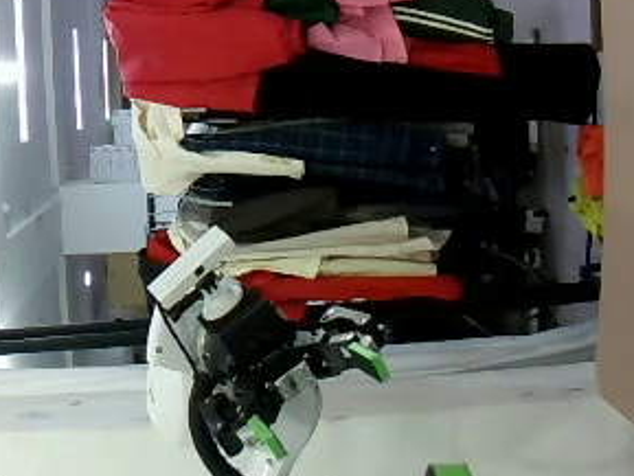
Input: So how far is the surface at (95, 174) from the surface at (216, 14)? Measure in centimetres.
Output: The distance is about 397.5 centimetres.
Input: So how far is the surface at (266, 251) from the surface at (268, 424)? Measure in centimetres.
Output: The distance is about 139.1 centimetres.
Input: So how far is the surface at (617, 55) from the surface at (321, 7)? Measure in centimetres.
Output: The distance is about 93.0 centimetres.
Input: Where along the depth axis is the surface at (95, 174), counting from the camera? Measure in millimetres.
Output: About 5428 millimetres from the camera.
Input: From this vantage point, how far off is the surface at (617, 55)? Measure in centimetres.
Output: That's 90.4 centimetres.
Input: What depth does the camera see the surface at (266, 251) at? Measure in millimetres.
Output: About 1985 millimetres from the camera.
